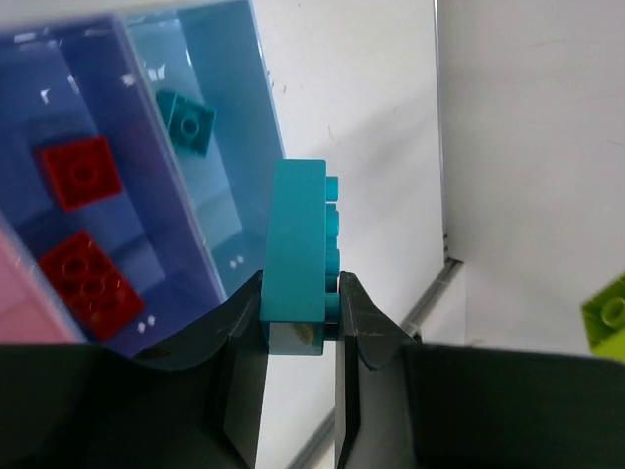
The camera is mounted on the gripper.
[request] What's the camera's distance to the spot at (465,145)? [metres] Round it.
[reply] ~0.61 m
[request] depth from camera for the spot at (55,354)
[metres] Round it.
[reply] ~0.03 m
[request] From where this photo was taken, how far away is the spot at (277,237)? [metres] Round it.
[reply] ~0.13 m
